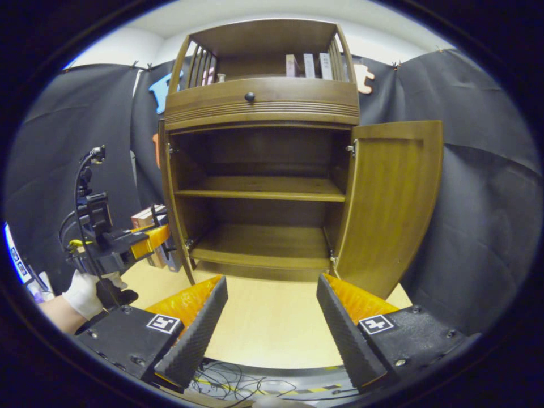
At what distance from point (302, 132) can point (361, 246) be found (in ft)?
1.916

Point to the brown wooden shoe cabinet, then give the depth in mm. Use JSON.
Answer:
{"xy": [259, 102], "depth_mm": 393}

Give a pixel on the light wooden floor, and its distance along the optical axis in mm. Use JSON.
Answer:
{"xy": [259, 328], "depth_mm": 406}

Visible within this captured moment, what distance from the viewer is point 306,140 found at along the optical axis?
2.409ft

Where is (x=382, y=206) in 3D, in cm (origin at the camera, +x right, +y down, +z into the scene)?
(21.3, 0.4, 30.3)

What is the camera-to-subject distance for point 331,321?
93 mm

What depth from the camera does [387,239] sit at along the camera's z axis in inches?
11.12

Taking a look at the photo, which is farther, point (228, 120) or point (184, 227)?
point (184, 227)

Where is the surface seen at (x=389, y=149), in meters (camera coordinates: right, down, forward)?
(0.211, -0.113, 0.262)

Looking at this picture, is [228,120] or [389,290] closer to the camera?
[389,290]

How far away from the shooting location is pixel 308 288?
1.899ft

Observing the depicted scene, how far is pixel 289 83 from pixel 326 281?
1.598 feet

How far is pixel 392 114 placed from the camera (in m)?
0.809

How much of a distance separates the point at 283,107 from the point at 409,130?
302mm

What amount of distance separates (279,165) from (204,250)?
51.2cm

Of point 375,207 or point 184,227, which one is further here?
point 184,227

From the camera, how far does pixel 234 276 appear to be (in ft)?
2.085

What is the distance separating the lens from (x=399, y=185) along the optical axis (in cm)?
25.2

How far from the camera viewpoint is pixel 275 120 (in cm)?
40.8
